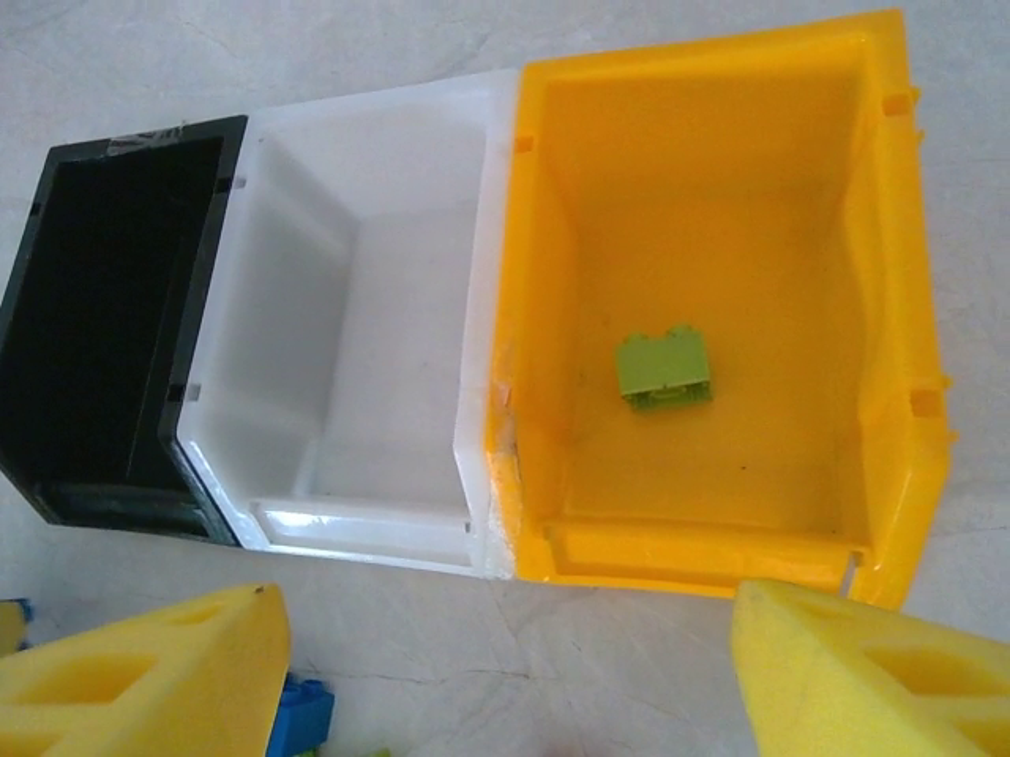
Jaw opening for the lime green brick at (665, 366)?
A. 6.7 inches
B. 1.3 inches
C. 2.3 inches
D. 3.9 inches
B
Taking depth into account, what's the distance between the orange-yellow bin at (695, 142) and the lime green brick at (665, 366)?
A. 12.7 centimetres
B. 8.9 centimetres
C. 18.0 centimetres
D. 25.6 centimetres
B
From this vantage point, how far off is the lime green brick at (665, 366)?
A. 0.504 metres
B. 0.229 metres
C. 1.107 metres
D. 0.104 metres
B
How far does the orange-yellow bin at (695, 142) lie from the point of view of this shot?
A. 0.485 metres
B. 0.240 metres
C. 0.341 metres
B
